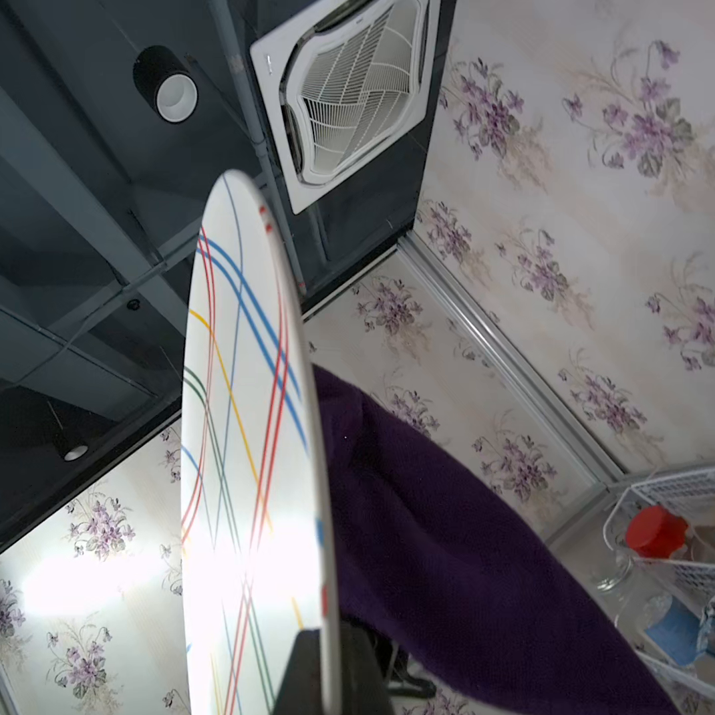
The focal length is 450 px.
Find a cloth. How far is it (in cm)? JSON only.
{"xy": [450, 575], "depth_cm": 17.0}
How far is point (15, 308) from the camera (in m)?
2.267
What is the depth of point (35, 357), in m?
2.448
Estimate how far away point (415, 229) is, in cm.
84.2
